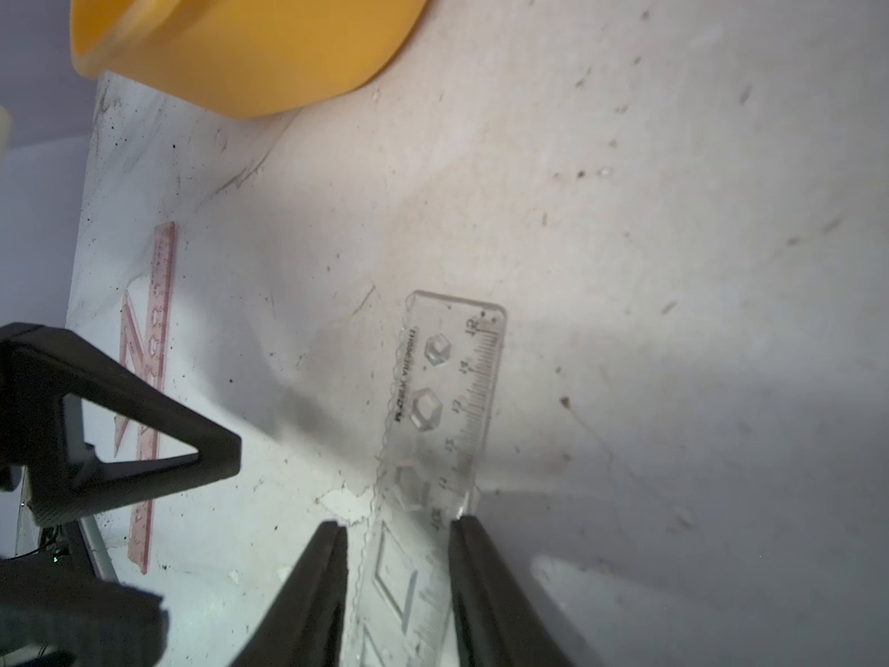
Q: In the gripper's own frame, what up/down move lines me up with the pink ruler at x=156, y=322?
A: 22 mm down
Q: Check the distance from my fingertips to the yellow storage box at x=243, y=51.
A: ~134 mm
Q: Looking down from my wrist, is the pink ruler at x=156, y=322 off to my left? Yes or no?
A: yes
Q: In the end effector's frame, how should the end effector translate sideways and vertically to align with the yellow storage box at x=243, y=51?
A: 45 mm left; 106 mm up
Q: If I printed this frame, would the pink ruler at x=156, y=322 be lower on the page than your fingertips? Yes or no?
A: no
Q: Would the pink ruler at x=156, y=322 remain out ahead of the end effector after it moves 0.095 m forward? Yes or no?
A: yes
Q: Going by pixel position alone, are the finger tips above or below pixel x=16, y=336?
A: below
